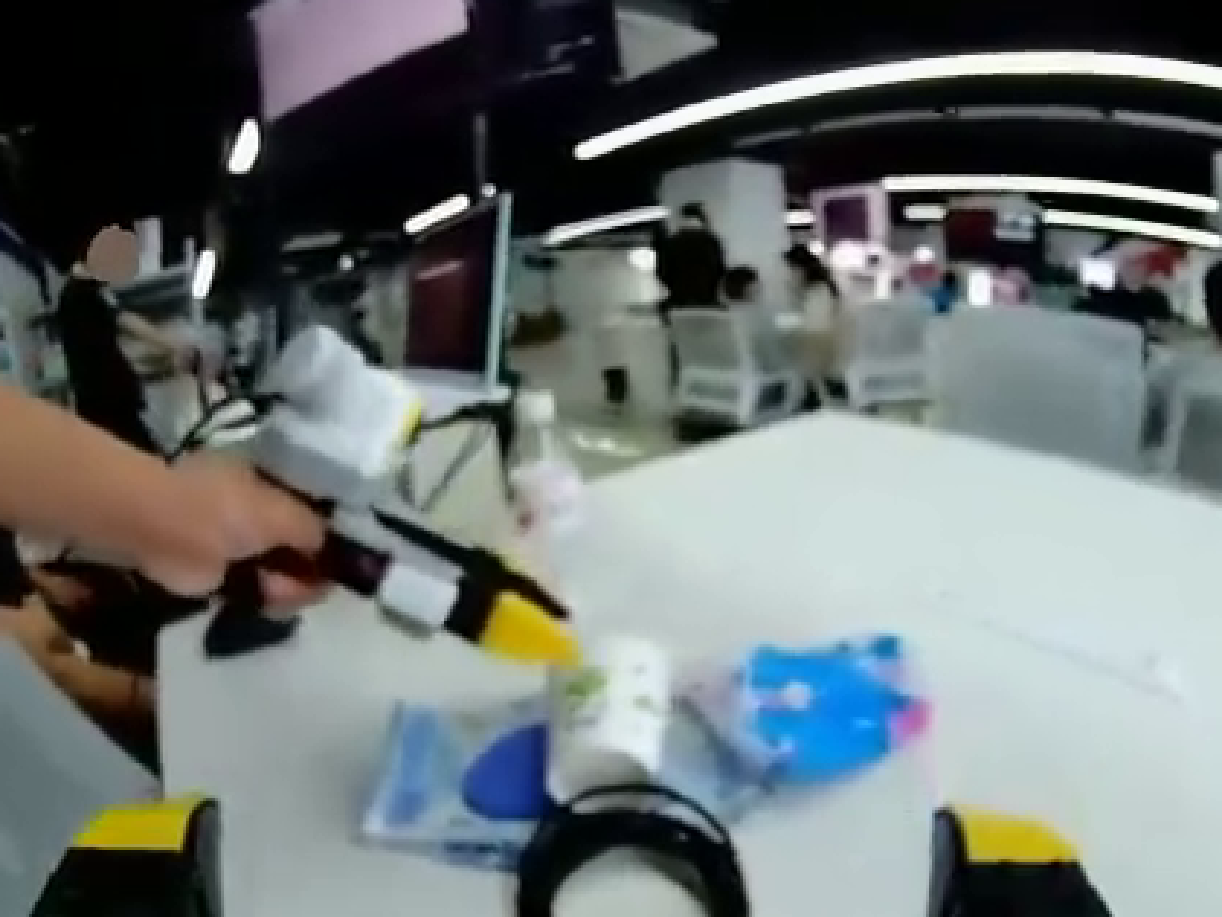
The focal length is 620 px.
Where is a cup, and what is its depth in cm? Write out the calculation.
Position in the image: (616, 706)
Opposite edges: (550, 719), (669, 719)
Span in the image = 669 - 550 = 119 px
Actual span ≈ 6.0 cm
Depth = focal length × actual span / span in the image = 620 × 6.0 / 119 = 31.3 cm
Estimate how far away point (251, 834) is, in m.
0.300
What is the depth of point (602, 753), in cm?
27.2
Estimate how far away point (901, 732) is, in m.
0.306
